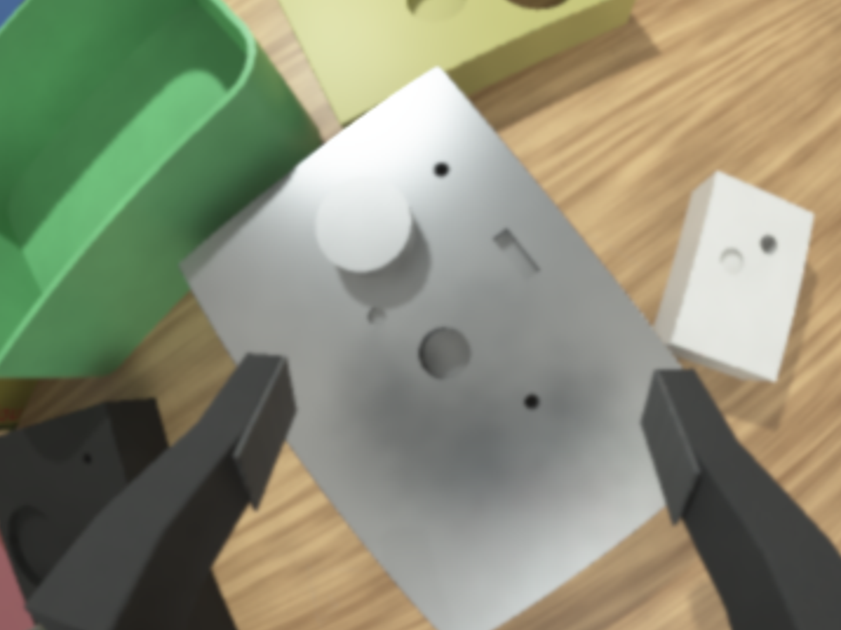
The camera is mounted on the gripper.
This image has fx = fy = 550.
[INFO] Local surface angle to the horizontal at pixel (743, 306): 0 deg
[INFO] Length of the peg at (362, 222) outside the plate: 13 millimetres
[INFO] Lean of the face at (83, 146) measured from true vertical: 90 deg
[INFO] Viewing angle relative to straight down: 8 deg
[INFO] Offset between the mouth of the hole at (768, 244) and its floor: 8 millimetres
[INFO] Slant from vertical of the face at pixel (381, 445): 90 deg
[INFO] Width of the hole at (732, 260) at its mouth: 11 millimetres
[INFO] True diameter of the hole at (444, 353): 17 millimetres
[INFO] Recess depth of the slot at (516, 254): 5 millimetres
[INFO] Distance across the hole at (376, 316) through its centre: 6 millimetres
